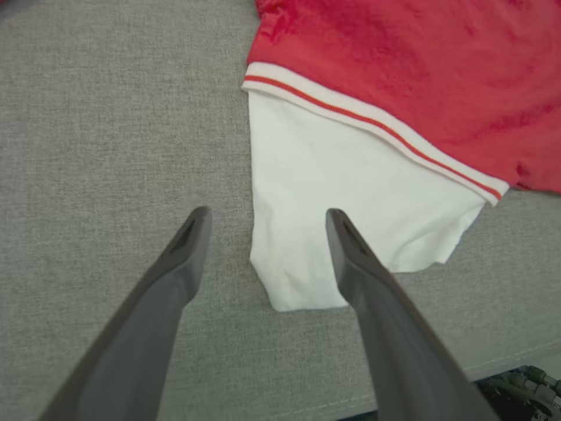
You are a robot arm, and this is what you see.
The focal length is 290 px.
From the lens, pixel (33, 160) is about 5 inches away.
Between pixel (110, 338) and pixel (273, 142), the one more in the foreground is pixel (110, 338).
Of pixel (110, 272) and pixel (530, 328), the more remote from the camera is pixel (530, 328).
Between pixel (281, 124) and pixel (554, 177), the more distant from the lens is pixel (554, 177).
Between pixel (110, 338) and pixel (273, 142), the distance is 5 inches.
